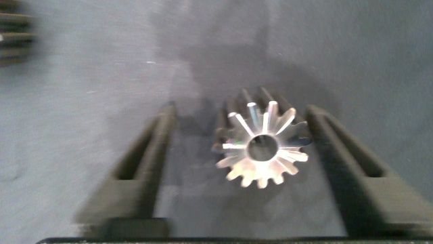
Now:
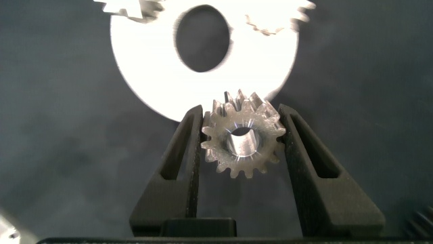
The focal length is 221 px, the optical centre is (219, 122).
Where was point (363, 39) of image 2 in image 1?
out of view
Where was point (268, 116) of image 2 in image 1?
moved
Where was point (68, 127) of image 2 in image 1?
out of view
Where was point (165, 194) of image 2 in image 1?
on the gripper
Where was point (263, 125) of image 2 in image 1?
moved
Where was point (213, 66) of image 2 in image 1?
out of view
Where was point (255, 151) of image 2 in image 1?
moved
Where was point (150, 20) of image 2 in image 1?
out of view
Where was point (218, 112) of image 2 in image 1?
moved
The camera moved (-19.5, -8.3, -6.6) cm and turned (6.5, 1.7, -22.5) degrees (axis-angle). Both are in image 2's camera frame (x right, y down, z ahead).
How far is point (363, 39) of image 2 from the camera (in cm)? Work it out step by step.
Same point in image 1: out of view, so can't triangulate
Depth by eye ≈ 16.5 cm
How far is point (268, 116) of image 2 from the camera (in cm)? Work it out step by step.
Same point in image 1: it moved, so can't triangulate
Depth by eye ≈ 10.2 cm
